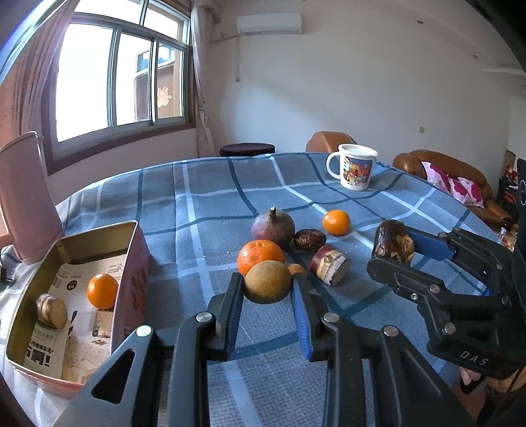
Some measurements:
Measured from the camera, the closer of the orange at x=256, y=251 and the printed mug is the orange.
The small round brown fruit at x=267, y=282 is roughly 1.0 inches across.
